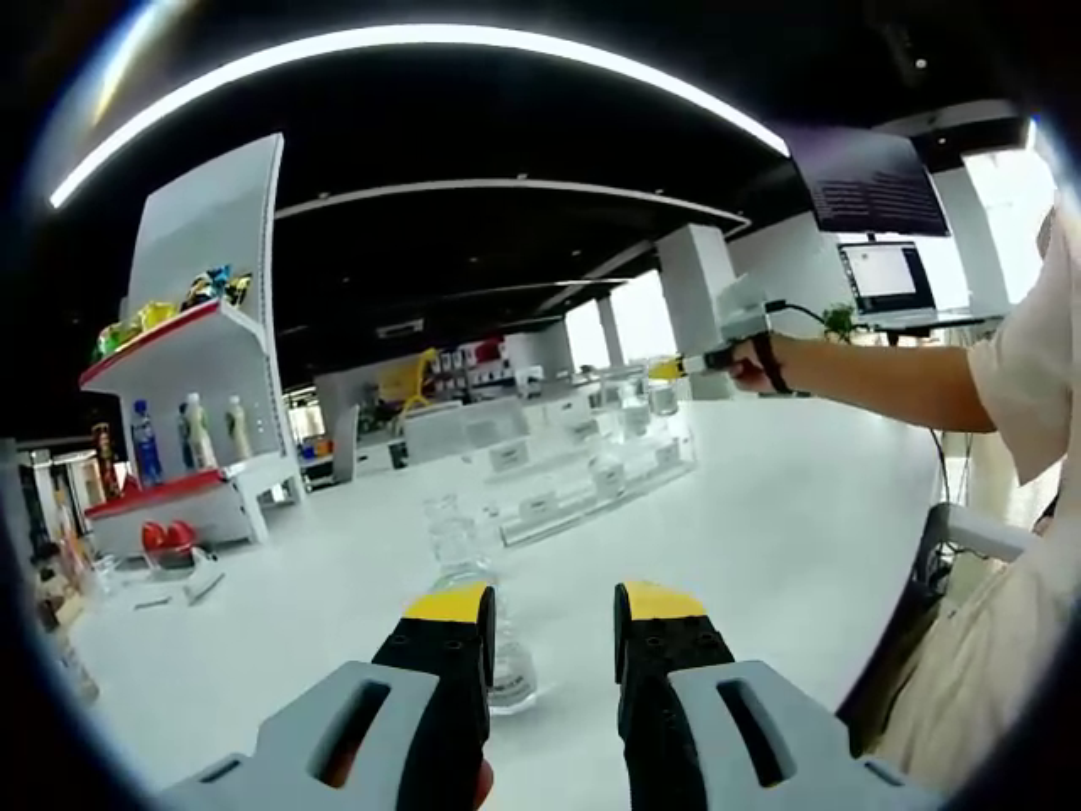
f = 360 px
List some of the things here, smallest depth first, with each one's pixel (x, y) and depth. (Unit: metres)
clear glass bottle: [453, 538], 0.260 m
red object: [488, 350], 5.421 m

